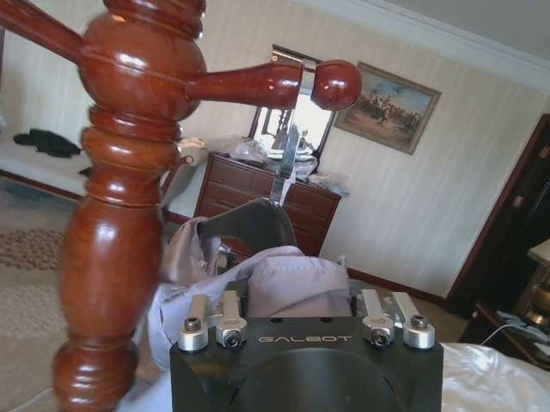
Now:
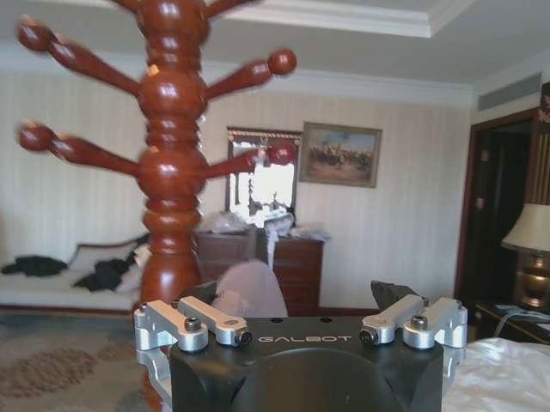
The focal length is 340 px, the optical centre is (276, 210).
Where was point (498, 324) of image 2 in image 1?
[494, 332]
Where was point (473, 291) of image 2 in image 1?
[475, 287]
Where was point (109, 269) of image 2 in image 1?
hidden
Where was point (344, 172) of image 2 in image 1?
[384, 129]
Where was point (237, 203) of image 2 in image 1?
[264, 132]
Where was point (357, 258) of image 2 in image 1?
[370, 222]
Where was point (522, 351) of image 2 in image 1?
[513, 370]
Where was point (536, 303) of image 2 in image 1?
[540, 320]
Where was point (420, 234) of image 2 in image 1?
[442, 216]
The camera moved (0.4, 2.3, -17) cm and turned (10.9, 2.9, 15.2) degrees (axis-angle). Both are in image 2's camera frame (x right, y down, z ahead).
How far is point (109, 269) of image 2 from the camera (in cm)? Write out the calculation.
In image 1: hidden, so can't triangulate
Depth ≈ 300.4 cm
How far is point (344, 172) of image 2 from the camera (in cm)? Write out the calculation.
In image 1: (384, 129)
Lens distortion: small
With the camera's turn undone = (384, 129) rotated by (-10.9, -2.9, -15.2) degrees = (347, 173)
Parallax in x = 347 − 344 = 3 px, too small to triangulate
Depth ≈ 352.6 cm
